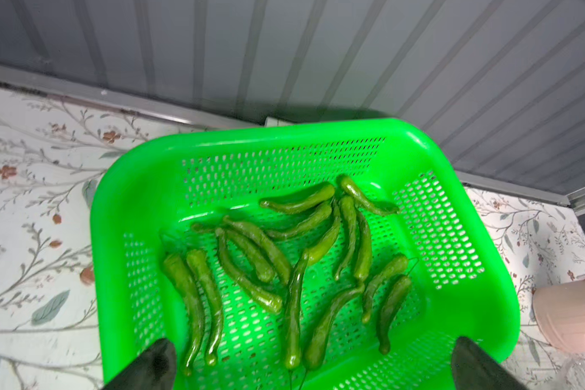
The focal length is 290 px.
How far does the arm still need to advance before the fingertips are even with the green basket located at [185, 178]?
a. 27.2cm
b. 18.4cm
b.

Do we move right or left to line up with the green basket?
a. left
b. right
a.

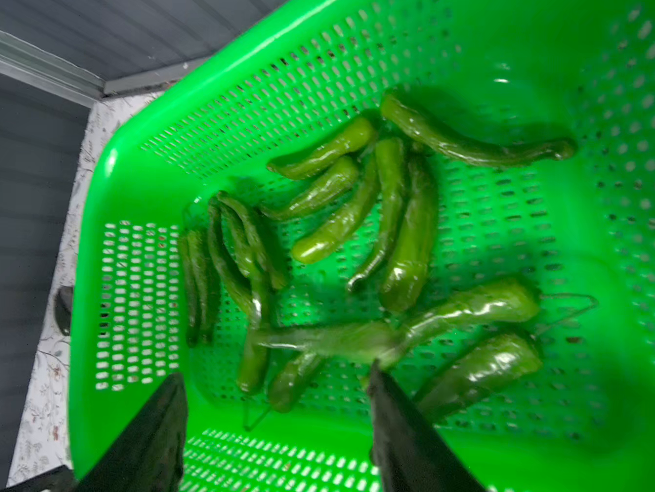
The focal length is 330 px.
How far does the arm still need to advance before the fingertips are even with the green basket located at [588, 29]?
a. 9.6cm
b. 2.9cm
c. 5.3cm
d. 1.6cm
a.

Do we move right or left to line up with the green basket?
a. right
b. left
a.

